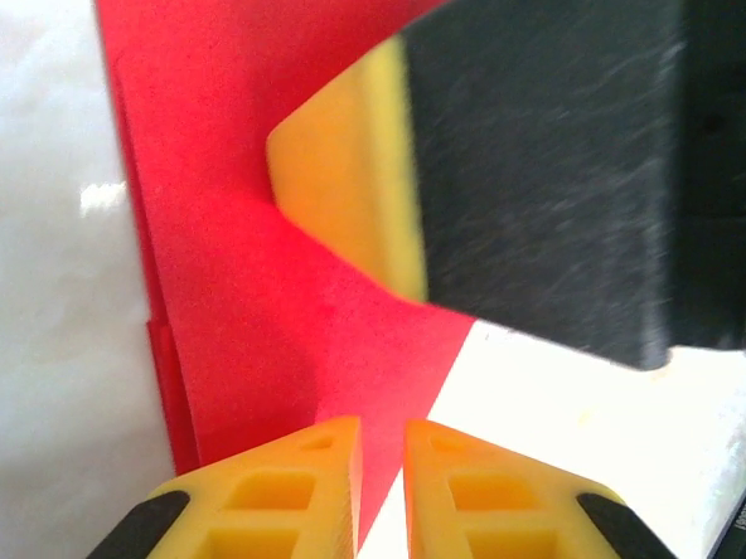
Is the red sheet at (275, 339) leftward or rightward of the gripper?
left

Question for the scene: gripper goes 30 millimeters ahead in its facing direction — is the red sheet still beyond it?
nope

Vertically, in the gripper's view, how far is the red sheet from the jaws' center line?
up 15 millimeters

